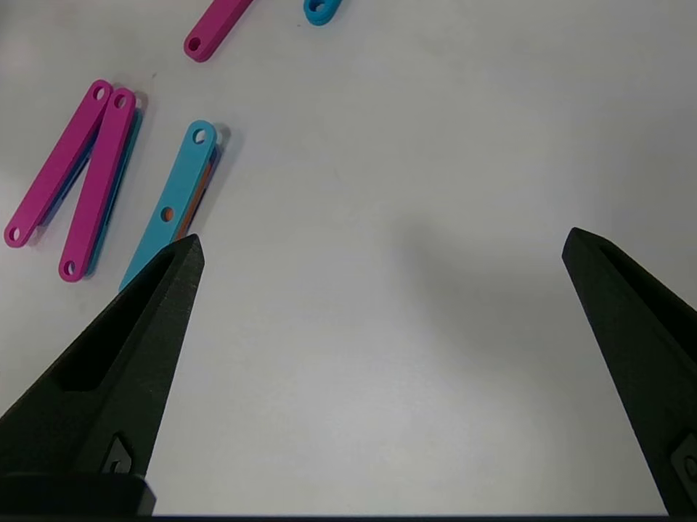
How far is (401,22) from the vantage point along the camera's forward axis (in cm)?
26.5

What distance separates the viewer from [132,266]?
0.28 meters

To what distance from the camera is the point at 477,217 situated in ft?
0.78

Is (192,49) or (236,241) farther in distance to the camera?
(192,49)

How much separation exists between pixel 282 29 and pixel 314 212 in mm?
118

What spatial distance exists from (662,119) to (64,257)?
344mm

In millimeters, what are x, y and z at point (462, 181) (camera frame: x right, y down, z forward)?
(58, -40, 241)

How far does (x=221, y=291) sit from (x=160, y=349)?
18.3 cm

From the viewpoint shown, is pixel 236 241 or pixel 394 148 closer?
pixel 394 148

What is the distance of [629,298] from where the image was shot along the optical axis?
93mm

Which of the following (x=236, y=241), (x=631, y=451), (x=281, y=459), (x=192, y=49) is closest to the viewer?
(x=631, y=451)

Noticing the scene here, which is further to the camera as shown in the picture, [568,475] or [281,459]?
[281,459]

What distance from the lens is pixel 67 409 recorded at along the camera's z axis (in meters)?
0.07

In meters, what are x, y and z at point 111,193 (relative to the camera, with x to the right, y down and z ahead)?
(-0.154, -0.044, 0.305)

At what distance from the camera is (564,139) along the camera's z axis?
230 mm

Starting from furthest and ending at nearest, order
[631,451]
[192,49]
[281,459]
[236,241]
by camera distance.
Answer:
[192,49]
[236,241]
[281,459]
[631,451]

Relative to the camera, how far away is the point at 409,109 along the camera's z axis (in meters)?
0.26

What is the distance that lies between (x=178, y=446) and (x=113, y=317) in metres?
0.21

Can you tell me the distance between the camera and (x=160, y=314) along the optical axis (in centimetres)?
9.5

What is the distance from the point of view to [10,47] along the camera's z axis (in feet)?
1.19

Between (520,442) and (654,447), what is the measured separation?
13.9cm

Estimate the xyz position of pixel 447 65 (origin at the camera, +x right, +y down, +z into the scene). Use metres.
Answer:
(0.053, -0.104, 0.253)

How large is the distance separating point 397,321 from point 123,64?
258mm
